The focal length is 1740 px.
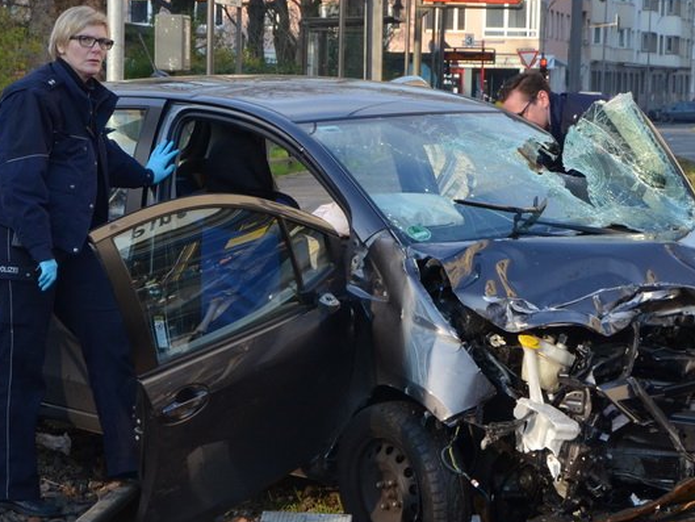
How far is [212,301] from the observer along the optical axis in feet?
21.1

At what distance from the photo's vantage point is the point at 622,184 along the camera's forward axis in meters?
7.92

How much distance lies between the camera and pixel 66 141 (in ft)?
22.8

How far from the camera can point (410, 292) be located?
6.52 meters

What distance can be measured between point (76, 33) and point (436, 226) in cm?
162

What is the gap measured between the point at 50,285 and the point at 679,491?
2.54 m

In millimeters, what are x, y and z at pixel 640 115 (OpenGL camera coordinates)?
(1409, 701, -8410)

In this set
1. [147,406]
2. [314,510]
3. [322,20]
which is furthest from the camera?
[322,20]

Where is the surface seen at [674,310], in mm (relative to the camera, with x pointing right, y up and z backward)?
(1216, -186, -6484)

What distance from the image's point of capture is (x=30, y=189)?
6.73 metres

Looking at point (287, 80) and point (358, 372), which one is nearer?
point (358, 372)

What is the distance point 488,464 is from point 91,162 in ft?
6.53

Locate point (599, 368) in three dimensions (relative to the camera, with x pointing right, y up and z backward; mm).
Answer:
(942, -402, -6504)

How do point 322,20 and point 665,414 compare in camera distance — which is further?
point 322,20

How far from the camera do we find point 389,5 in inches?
2402

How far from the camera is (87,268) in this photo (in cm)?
699

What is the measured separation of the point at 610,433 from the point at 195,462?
154cm

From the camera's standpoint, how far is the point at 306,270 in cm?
671

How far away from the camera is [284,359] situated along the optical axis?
6.48 metres

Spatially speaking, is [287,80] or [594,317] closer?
[594,317]

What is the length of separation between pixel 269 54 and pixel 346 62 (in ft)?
118

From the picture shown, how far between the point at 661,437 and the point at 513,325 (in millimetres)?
756

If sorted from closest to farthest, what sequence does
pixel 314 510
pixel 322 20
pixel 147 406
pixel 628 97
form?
pixel 147 406
pixel 314 510
pixel 628 97
pixel 322 20
